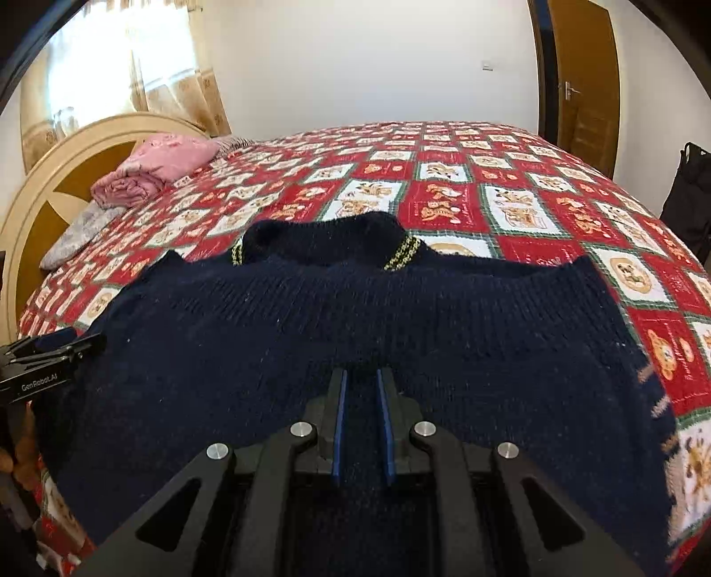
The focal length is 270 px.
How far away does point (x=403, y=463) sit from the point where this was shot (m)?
0.063 m
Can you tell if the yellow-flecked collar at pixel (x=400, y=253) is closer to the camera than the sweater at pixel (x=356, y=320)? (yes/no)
no
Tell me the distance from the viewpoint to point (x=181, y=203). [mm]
513 mm
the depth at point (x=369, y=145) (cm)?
58.2 cm
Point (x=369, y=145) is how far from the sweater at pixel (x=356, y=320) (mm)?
601 mm
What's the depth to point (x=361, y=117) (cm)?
158.3 cm
